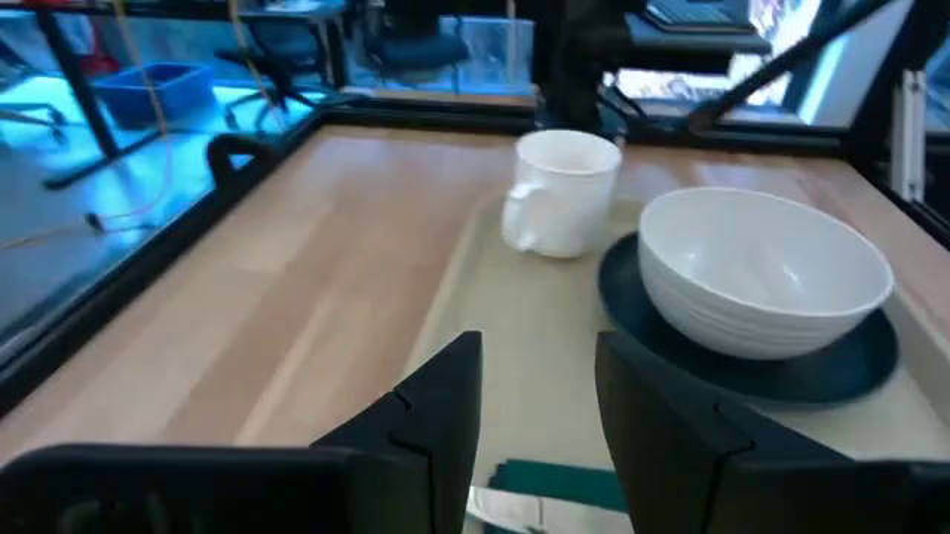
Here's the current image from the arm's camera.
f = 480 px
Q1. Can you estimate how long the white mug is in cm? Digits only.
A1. 11.6

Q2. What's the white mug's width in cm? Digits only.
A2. 8.1

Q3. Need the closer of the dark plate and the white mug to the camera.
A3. dark plate

